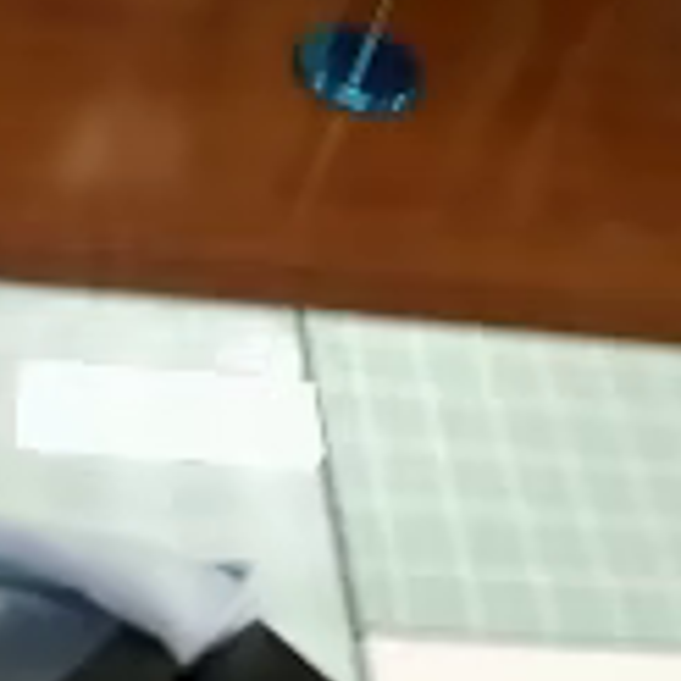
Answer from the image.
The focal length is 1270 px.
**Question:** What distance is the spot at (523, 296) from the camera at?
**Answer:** 98.6 centimeters

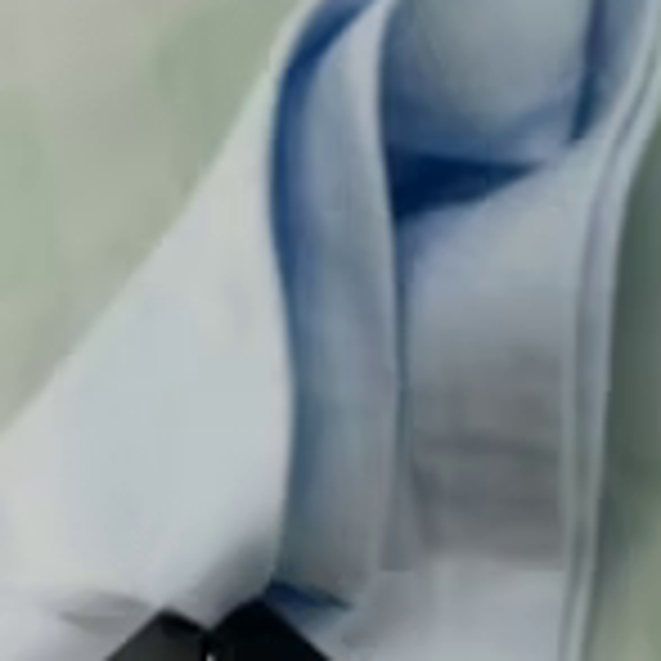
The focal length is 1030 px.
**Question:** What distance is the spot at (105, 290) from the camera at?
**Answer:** 20.3 centimeters

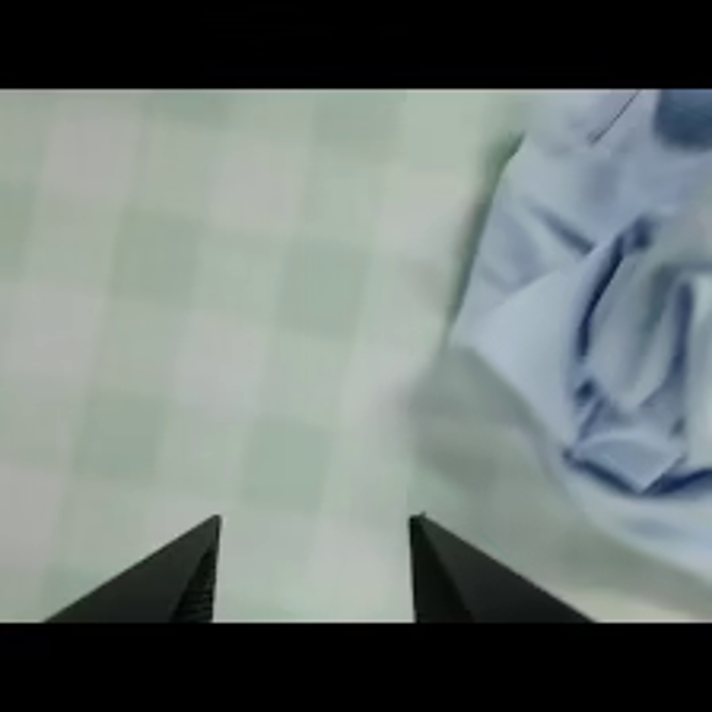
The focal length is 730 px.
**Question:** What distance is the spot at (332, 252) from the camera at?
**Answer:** 33.8 centimeters

